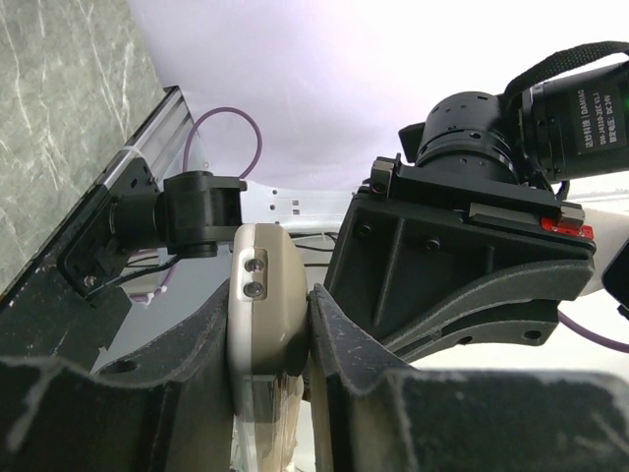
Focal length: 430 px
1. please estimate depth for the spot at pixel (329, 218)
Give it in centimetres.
49.2
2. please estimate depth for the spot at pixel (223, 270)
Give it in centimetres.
78.0
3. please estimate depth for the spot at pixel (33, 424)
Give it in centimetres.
3.2
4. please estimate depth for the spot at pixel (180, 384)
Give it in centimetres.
6.2
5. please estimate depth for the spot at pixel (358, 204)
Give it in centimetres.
18.7
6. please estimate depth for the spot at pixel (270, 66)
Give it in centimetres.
63.2
